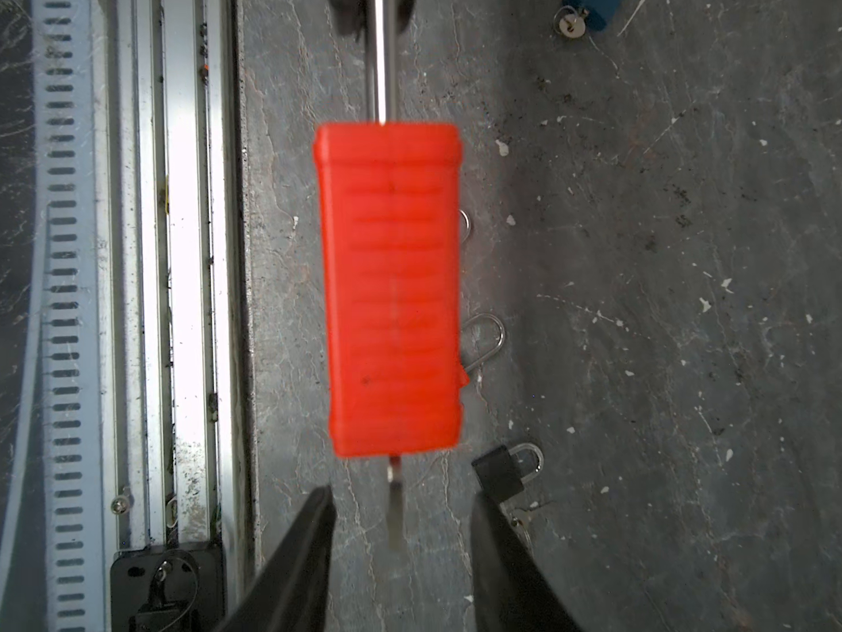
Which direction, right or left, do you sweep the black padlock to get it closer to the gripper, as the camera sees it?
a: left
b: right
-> a
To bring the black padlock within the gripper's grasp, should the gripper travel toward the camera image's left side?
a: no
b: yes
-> a
